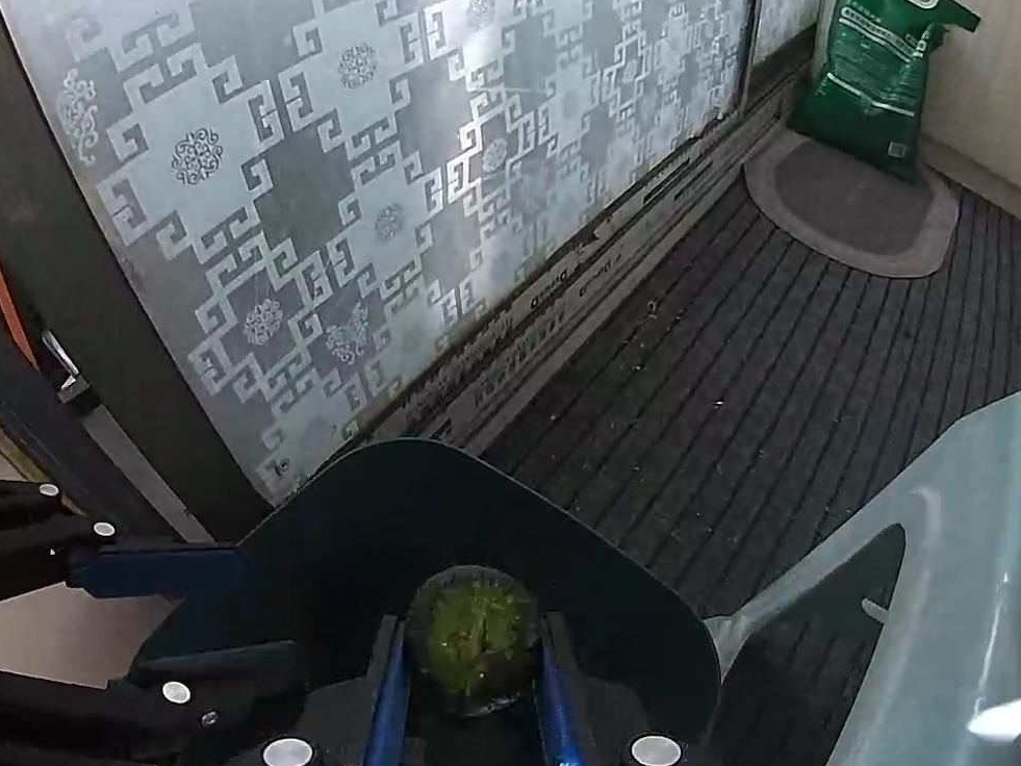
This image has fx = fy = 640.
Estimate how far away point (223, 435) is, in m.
0.39
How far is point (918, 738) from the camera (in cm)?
11.7
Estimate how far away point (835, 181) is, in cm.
91.8
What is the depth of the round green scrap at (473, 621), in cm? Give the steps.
Real size: about 2.7 cm
Edge pixels: (473, 566), (473, 713)
Size in the image = 713 - 566 = 147 px
Depth = focal length * real size / size in the image = 640 * 2.7 / 147 = 11.8 cm
